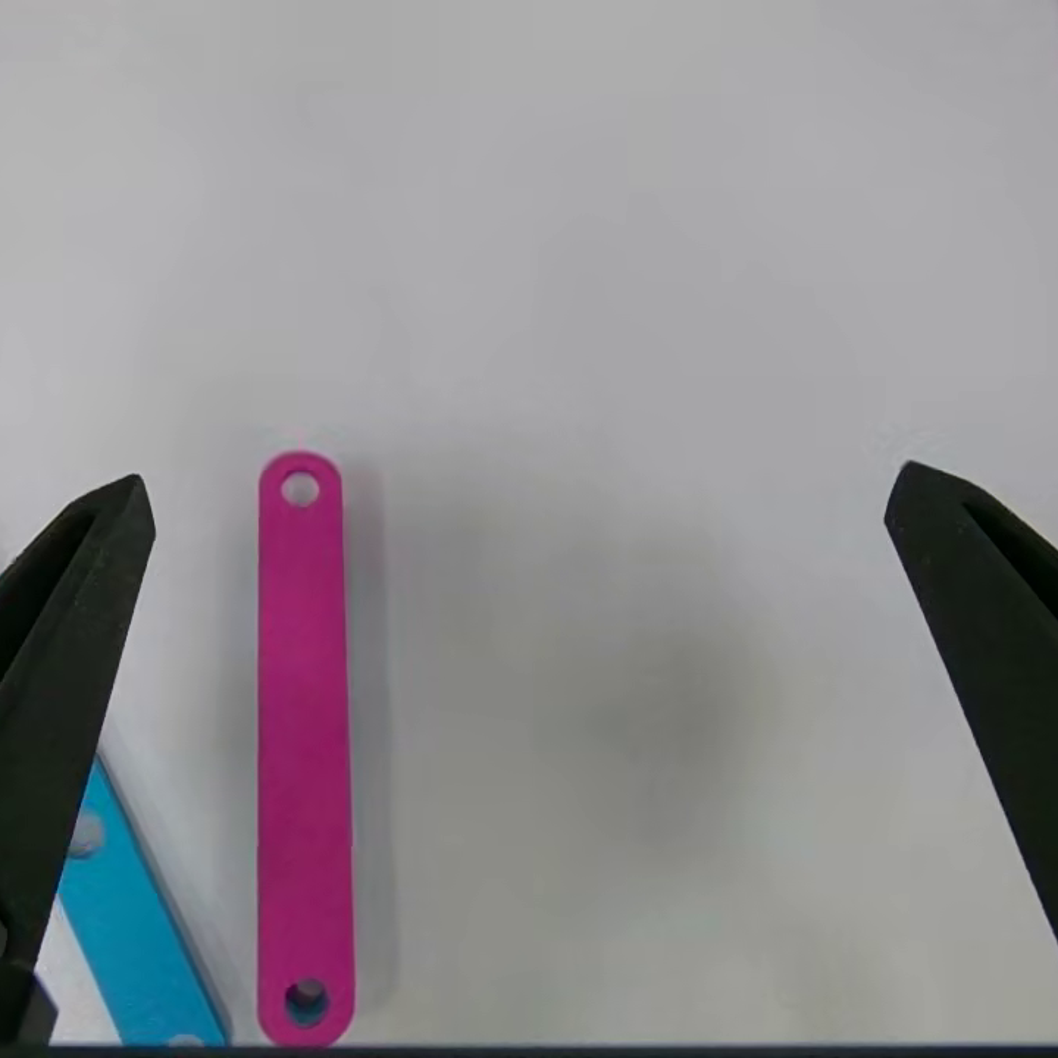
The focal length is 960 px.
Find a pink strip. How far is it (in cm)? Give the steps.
Pixel: (304, 839)
Opposite edges: (259, 749), (348, 749)
Apparent size = 348 - 259 = 89 px
Real size ≈ 1.9 cm
Depth = focal length × real size / apparent size = 960 × 1.9 / 89 = 20.5 cm
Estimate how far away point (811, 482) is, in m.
0.262
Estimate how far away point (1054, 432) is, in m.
0.278
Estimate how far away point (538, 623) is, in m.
0.238
